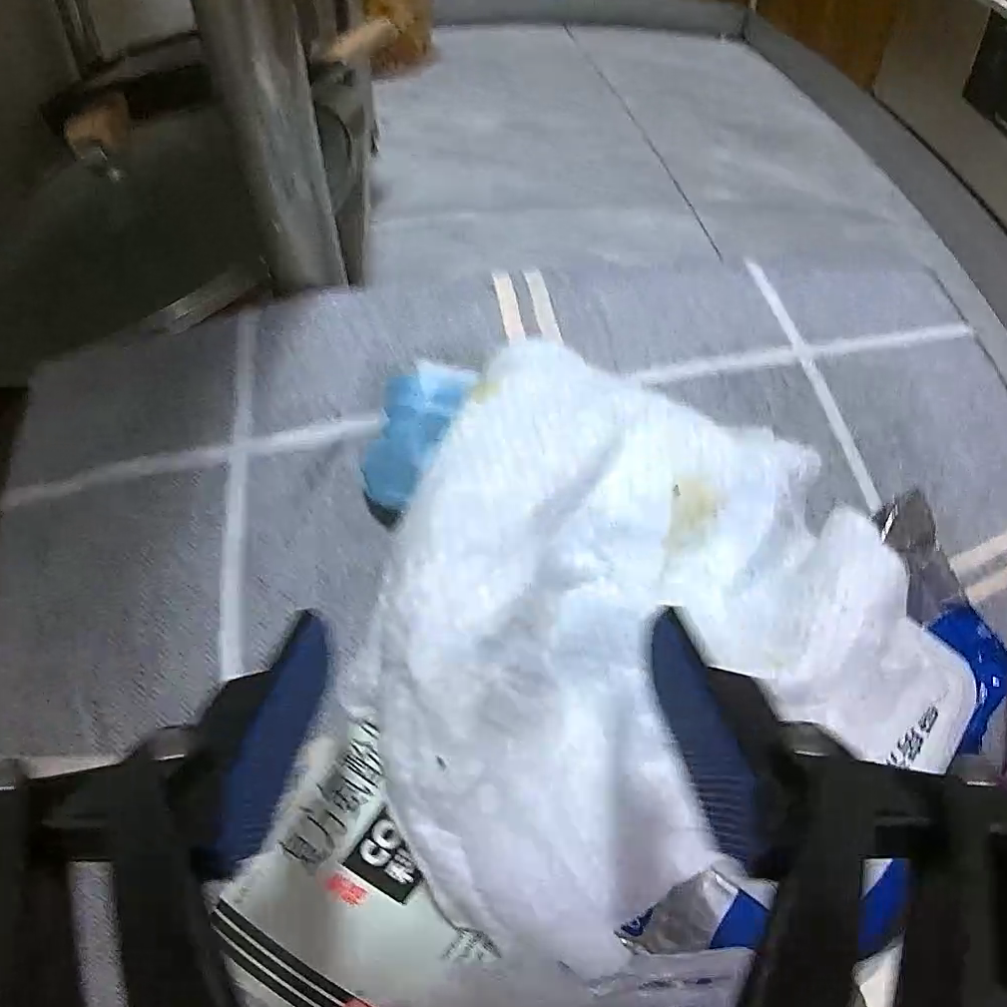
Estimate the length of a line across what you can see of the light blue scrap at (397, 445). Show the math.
True span ≈ 5.4 cm
Opposite edges: (366, 501), (443, 365)
Span in pixels = √((443 - 366)² + (501 - 365)²) = 156 px
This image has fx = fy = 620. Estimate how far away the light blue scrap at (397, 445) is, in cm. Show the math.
Depth = focal length × true span / span in pixels = 620 × 5.4 / 156 = 21.5 cm
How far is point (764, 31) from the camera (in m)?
1.003
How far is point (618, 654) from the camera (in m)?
0.151
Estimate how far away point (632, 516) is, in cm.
16.1
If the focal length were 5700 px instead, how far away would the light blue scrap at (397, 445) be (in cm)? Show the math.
Depth = focal length × true span / span in pixels = 5700 × 5.4 / 156 = 197.3 cm
